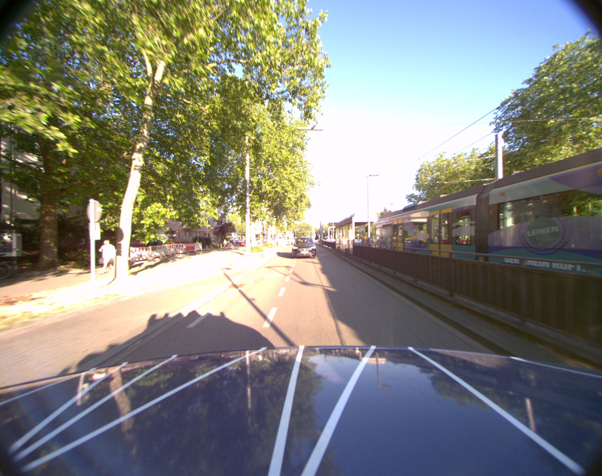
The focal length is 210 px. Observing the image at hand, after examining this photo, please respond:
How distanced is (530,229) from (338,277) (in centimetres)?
579

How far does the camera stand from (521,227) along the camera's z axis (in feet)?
18.0

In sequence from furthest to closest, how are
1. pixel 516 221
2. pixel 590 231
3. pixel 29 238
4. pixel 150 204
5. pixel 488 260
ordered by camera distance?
pixel 29 238, pixel 150 204, pixel 488 260, pixel 516 221, pixel 590 231

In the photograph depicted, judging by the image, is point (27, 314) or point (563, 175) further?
point (563, 175)

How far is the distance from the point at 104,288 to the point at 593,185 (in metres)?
12.5

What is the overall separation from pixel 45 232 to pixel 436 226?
19.2 meters

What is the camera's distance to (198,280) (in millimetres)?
8202

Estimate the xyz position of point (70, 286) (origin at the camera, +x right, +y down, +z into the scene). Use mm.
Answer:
(-8725, 1746, 7959)

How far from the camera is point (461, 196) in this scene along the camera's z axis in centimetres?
792

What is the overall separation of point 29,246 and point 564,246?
22.2m

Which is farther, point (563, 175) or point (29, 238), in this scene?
point (29, 238)

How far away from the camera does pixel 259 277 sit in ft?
30.1

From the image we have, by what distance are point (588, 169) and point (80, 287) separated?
1424 cm

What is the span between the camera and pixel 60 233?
475 inches

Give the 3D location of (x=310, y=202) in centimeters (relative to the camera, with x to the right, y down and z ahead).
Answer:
(143, -614, 3433)

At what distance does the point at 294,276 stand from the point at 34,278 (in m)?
11.7

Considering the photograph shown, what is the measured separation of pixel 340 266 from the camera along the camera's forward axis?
1193 cm

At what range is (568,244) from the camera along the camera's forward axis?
4490mm

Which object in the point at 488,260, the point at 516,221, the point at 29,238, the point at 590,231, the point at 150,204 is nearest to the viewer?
the point at 590,231

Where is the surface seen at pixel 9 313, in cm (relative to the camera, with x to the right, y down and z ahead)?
(-650, 163, 469)

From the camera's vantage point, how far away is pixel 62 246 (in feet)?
38.5

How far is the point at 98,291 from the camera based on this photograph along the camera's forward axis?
21.1 ft
